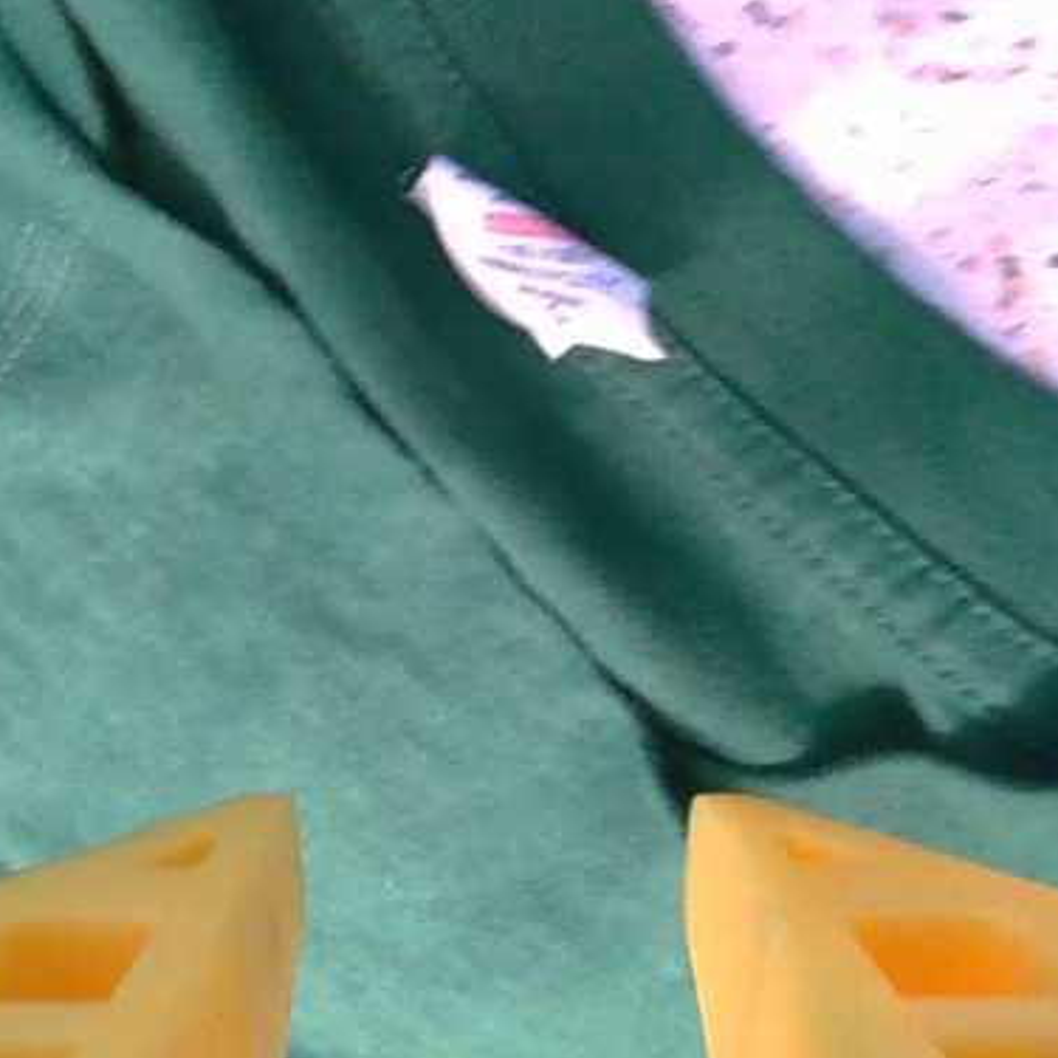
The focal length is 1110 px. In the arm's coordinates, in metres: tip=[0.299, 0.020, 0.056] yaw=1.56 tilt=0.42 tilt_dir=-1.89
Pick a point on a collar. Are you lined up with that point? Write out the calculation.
Collar: pixel (811, 512)
Going straight down, the gripper lands at: (625, 633)
Error right in the picture ≈ 0.020 m
Error up in the picture ≈ 0.016 m
Picture right, in the arm's axes = (cos(yaw), sin(yaw)) = (cos(1.56), sin(1.56)) = (0.011, 1.000)
Picture up, in the arm's axes = (-sin(yaw), cos(yaw)) = (-1.000, 0.011)
Move = error right × picture right + error up × picture up = 0.020 × (0.011, 1.000) + 0.016 × (-1.000, 0.011) = (-0.016, 0.020) m
New position = tip + move = (0.299, 0.020) + (-0.016, 0.020) = (0.283, 0.040) m
Distance to move = √((-0.016)² + 0.020²) = 0.026 m
Lined up (within 0.02 m)? 0.026 ≥ 0.02, so no
